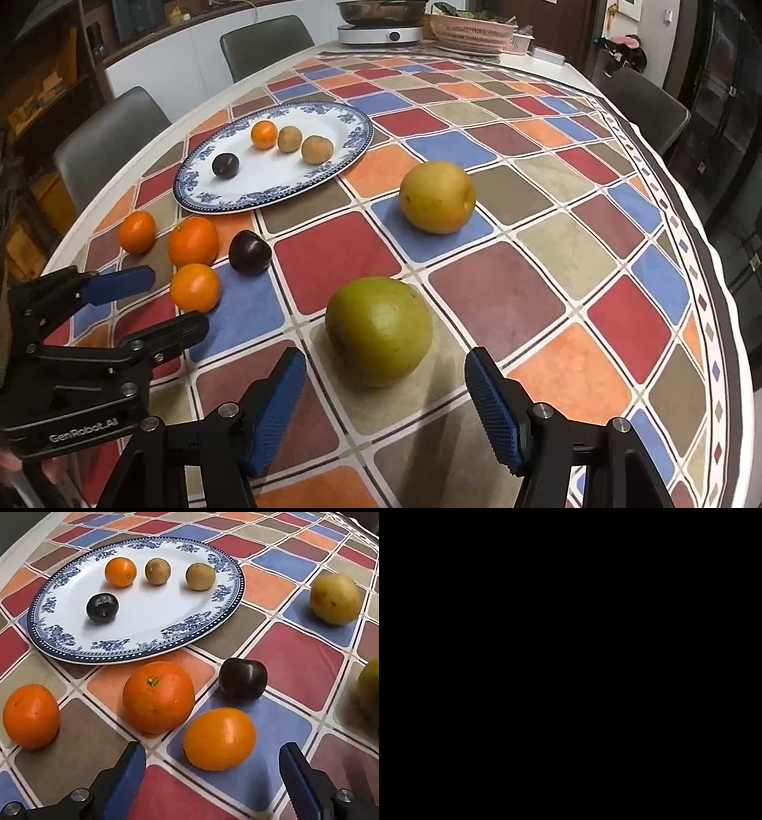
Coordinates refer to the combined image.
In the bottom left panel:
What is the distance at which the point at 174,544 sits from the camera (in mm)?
291

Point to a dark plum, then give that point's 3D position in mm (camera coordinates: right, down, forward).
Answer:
(242, 678), at (31, 7, 143)

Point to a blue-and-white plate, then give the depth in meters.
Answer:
(141, 633), 0.194 meters

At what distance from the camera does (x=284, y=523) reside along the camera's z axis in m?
0.398

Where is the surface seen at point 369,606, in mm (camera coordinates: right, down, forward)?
(205, -73, 230)

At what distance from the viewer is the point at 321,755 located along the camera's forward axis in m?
0.130

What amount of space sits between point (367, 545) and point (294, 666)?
0.428 metres

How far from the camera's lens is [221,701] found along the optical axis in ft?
0.521

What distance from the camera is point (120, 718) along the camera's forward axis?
15.3cm

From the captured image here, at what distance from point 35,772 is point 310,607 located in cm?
26.6

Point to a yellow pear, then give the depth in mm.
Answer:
[335, 598], 178 mm

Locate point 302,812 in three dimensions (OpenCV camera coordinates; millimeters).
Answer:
(42, 55, 76)

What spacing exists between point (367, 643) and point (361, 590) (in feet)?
0.358

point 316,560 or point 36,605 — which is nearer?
point 36,605

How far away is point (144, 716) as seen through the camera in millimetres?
128

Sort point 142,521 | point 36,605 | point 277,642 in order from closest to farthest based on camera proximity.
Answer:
1. point 277,642
2. point 36,605
3. point 142,521

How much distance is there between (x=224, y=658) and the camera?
0.182 m

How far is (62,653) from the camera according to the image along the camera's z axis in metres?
0.173

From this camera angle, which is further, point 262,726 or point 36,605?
point 36,605

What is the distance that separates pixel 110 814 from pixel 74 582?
0.257 metres
